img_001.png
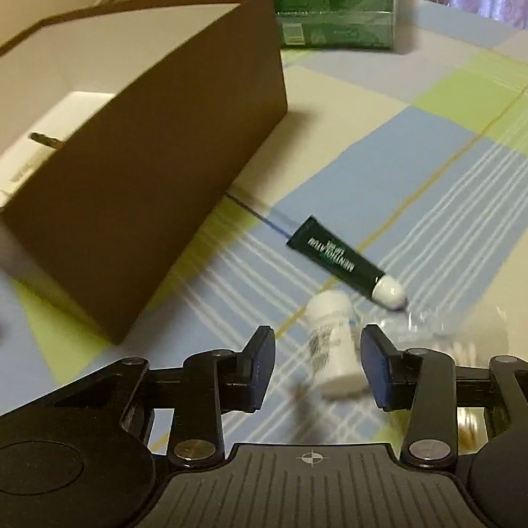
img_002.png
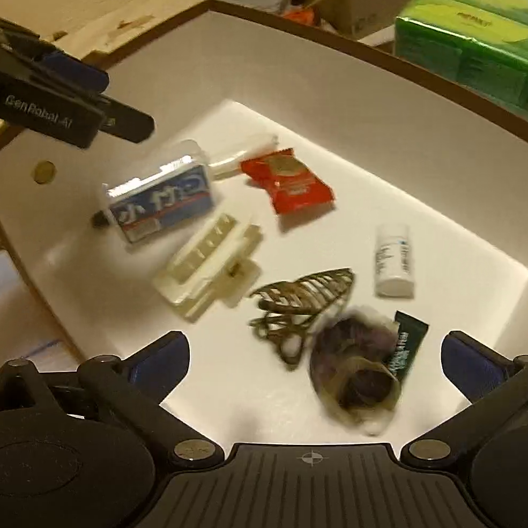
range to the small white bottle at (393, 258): 262 millimetres
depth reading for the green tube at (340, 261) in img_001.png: 230 millimetres
